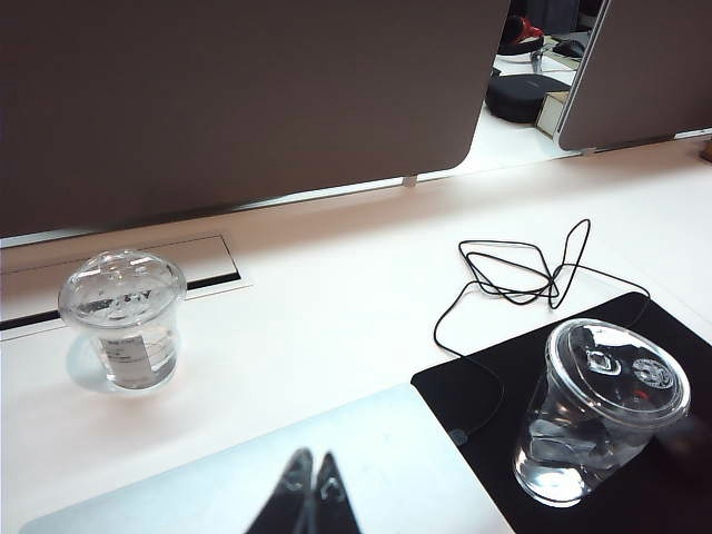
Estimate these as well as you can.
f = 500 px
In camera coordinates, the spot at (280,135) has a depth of 0.65m.
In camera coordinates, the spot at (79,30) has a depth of 0.48m.
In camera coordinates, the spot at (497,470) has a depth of 0.44m.
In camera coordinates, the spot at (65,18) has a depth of 0.47m.
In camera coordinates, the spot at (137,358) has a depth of 0.43m.
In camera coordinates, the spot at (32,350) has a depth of 0.49m.
